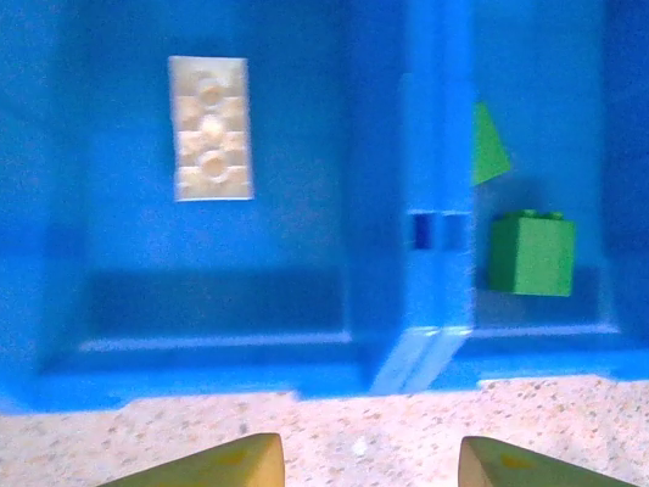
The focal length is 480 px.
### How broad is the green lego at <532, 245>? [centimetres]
4.1 cm

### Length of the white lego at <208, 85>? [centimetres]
6.4 cm

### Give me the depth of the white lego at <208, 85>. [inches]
8.4 in

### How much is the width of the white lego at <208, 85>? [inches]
1.3 in

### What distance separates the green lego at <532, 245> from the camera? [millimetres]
237 mm

